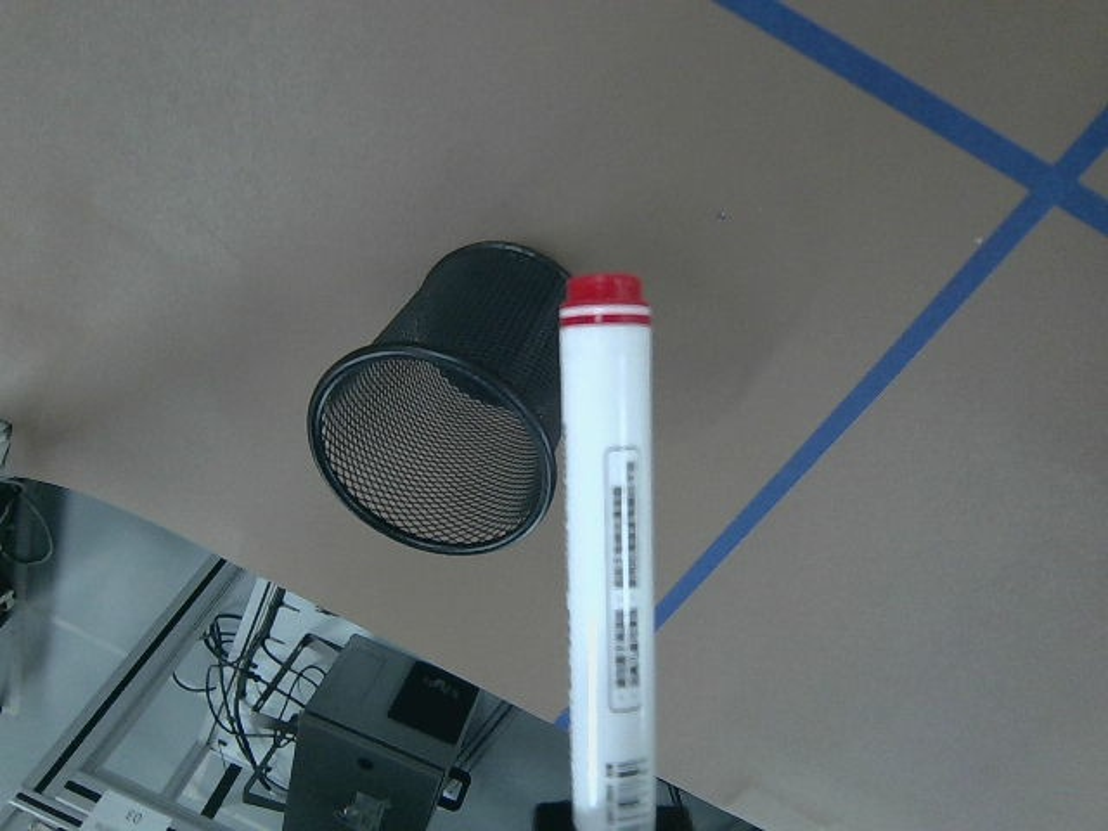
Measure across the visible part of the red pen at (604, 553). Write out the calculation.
Real span ~ 1.3 cm
Endpoints: (567, 554), (653, 553)
Span in the image = sqrt((653 - 567)**2 + (554 - 553)**2) = 86 px
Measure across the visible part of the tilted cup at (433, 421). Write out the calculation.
Real span ~ 12.1 cm
Endpoints: (428, 550), (440, 260)
Span in the image = sqrt((440 - 428)**2 + (550 - 260)**2) = 290 px
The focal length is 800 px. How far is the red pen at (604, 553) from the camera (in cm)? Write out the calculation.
Distance = focal length * real span / span in the image = 800 * 1.3 / 86 = 12.1 cm
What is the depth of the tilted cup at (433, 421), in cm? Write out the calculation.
Distance = focal length * real span / span in the image = 800 * 12.1 / 290 = 33.4 cm
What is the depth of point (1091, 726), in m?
0.410
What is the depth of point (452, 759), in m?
1.556
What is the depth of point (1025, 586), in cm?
37.2
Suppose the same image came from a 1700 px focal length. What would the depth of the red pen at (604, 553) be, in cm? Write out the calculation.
Distance = focal length * real span / span in the image = 1700 * 1.3 / 86 = 25.7 cm
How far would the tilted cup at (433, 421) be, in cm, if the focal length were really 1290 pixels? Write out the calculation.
Distance = focal length * real span / span in the image = 1290 * 12.1 / 290 = 53.8 cm
